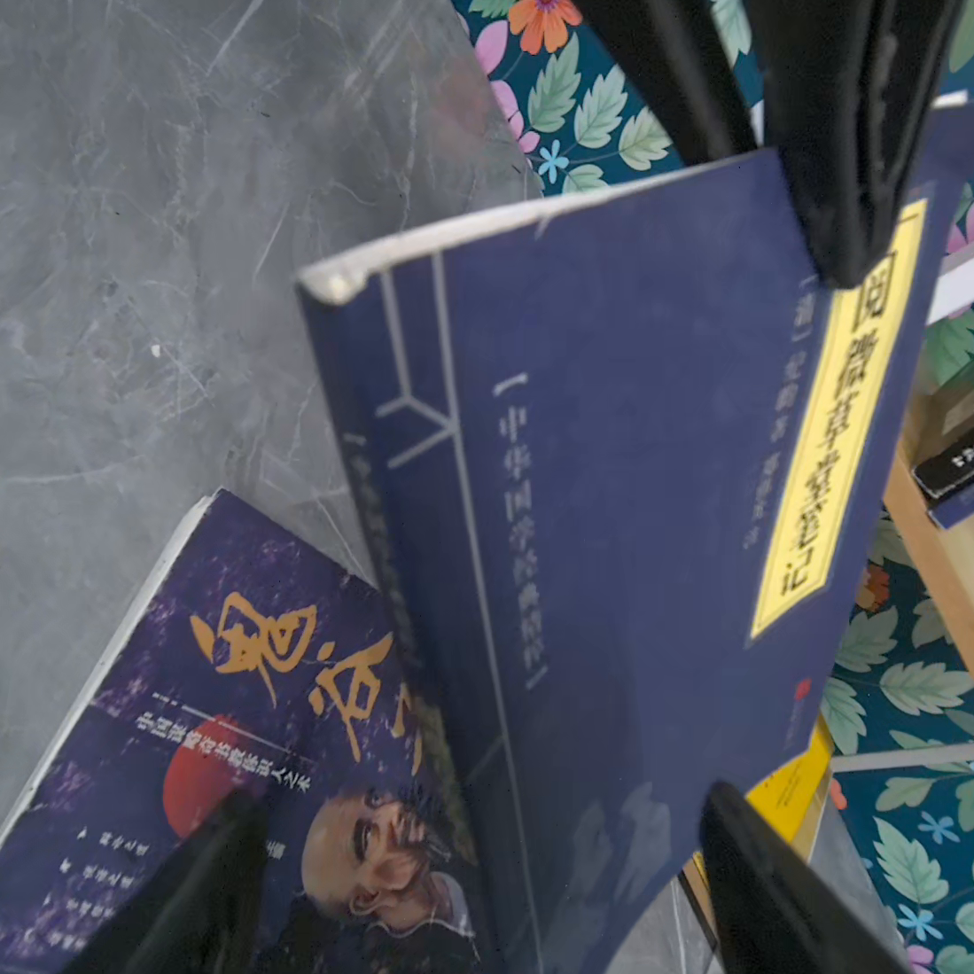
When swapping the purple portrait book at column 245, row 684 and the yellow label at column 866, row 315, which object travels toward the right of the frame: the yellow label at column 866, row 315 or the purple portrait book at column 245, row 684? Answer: the purple portrait book
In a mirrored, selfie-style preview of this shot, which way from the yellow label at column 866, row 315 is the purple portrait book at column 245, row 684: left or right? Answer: right
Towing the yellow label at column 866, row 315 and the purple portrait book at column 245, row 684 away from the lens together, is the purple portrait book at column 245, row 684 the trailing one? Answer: no
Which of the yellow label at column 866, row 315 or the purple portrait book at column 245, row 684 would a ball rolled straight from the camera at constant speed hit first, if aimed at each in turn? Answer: the yellow label
